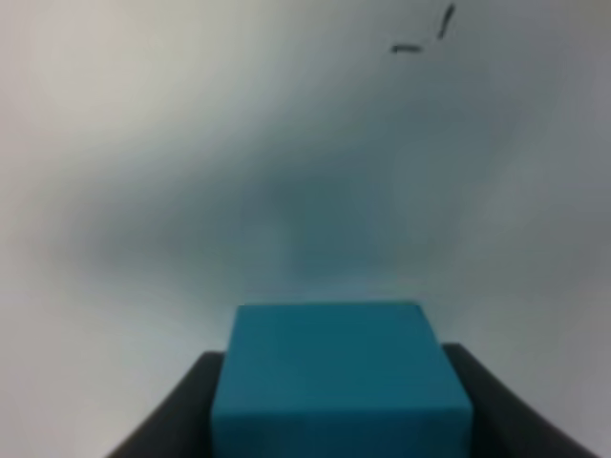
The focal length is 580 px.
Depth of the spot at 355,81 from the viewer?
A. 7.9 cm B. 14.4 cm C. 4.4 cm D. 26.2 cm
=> B
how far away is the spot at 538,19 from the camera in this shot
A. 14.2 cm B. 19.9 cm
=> A
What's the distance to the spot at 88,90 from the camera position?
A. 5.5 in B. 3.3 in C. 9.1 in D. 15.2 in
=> A
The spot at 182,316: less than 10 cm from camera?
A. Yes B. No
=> B
